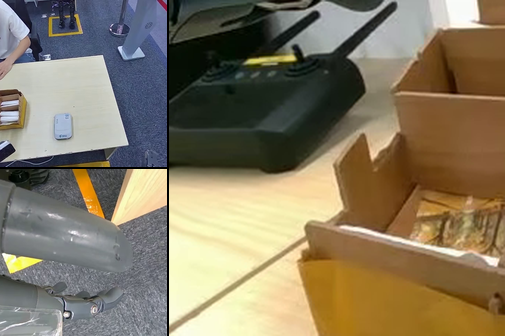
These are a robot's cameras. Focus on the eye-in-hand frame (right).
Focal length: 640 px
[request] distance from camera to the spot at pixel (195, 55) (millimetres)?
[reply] 811 millimetres
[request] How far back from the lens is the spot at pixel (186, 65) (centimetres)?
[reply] 80.3 centimetres
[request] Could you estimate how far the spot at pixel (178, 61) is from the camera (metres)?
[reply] 0.798 metres
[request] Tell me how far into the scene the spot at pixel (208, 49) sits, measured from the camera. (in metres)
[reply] 0.817 metres
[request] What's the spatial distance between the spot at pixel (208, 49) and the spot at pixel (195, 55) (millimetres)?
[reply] 16 millimetres
